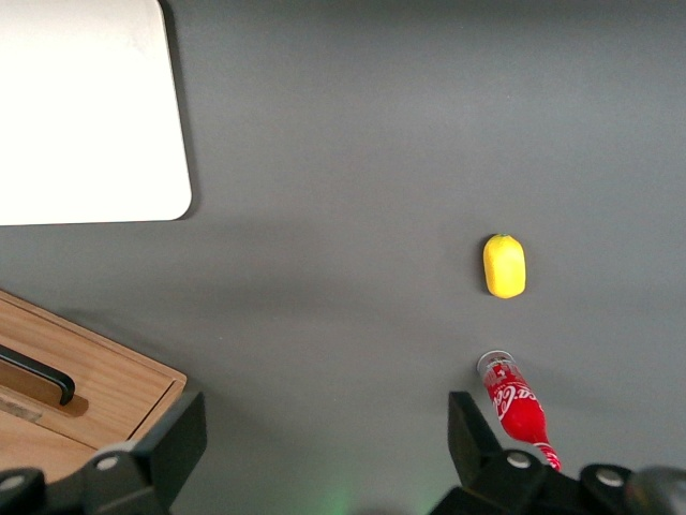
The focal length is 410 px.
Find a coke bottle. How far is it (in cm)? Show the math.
Position in the image: (517, 406)
Opposite edges: (500, 423), (539, 403)
Apparent size = √((539 − 500)² + (423 − 403)²) = 44 px
Real size ≈ 5.1 cm
Distance = focal length × real size ÷ apparent size = 410 × 5.1 ÷ 44 = 47.5 cm
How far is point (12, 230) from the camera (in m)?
0.548
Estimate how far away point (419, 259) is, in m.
0.540
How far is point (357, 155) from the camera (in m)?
0.503
